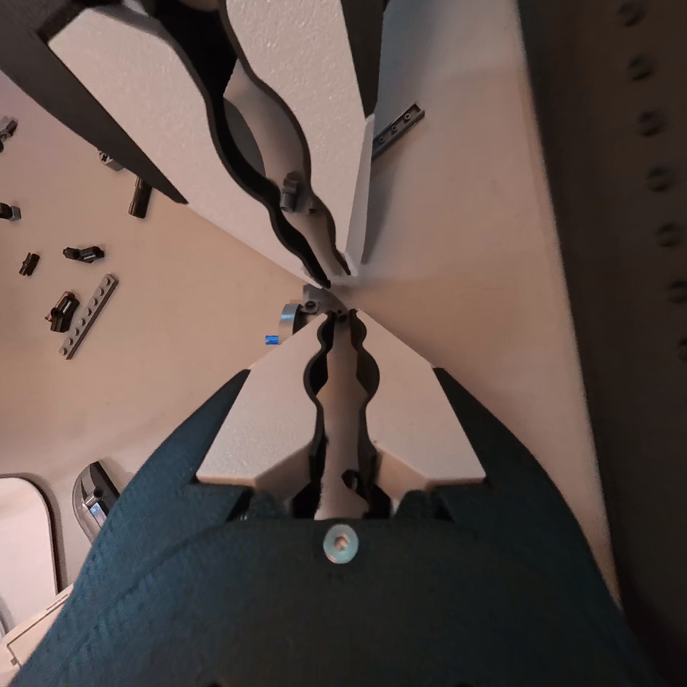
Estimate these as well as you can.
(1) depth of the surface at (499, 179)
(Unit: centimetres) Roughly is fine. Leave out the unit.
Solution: 14
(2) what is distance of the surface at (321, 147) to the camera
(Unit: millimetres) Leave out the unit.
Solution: 88
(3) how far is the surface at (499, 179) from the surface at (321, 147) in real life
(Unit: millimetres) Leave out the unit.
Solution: 100
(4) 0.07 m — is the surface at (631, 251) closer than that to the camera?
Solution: no
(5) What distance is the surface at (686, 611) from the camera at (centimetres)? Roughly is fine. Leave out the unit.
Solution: 11
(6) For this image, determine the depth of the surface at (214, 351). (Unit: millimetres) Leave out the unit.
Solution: 172
